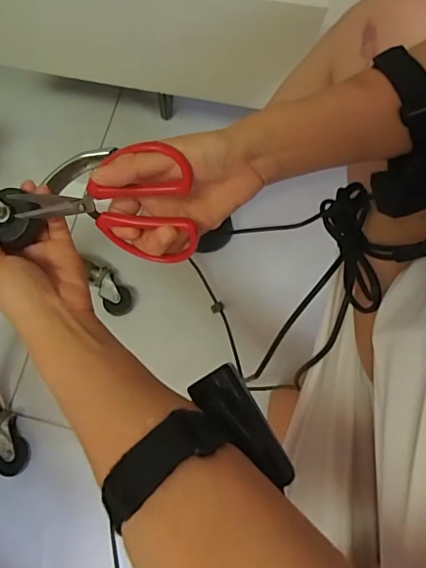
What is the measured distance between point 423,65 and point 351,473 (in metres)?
0.33

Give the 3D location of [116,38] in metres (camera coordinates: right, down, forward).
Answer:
(-0.145, -0.375, 0.596)

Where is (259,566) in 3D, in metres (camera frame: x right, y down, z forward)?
(0.014, 0.105, 0.212)

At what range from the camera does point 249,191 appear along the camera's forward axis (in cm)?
32.1

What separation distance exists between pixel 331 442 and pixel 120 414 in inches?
9.68

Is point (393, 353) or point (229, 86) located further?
point (229, 86)

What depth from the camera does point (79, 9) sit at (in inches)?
21.44

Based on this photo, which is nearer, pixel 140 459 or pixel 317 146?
pixel 140 459

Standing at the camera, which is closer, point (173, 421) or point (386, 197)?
point (173, 421)

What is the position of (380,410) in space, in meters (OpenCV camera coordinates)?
(0.089, 0.064, 0.296)

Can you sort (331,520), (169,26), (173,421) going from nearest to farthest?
(173,421), (331,520), (169,26)

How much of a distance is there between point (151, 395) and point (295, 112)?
0.680 ft

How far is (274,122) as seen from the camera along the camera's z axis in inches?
11.97

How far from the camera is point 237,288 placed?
0.79 m

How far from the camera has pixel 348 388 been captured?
46.0 cm

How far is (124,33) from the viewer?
587 mm

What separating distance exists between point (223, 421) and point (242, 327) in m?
0.51

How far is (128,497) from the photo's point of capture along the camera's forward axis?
23.5cm

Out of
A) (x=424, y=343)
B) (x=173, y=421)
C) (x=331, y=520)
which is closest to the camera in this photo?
(x=173, y=421)

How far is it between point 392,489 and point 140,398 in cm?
13.1

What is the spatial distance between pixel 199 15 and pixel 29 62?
30.4 centimetres

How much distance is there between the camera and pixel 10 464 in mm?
629

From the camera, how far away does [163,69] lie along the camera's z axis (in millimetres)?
649
